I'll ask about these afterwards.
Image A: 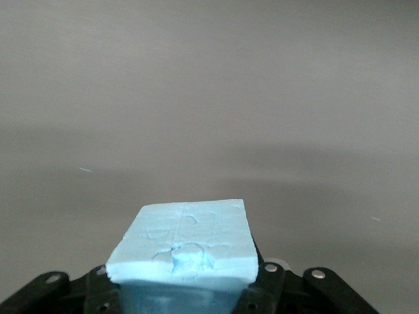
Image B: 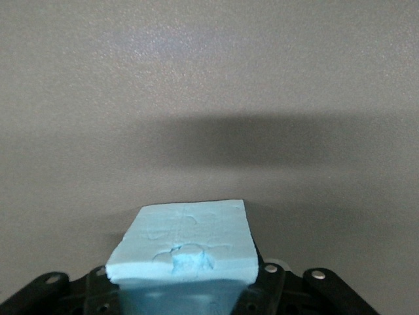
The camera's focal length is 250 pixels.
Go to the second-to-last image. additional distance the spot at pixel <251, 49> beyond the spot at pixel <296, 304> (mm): 209
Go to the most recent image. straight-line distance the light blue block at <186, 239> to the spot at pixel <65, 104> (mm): 99
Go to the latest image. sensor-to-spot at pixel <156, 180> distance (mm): 147
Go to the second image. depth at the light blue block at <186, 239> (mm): 112
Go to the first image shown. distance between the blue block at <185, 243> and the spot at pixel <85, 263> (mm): 355
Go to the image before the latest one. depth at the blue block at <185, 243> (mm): 111
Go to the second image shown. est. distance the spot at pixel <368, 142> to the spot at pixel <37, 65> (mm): 184
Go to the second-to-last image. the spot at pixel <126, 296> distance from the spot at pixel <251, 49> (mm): 295
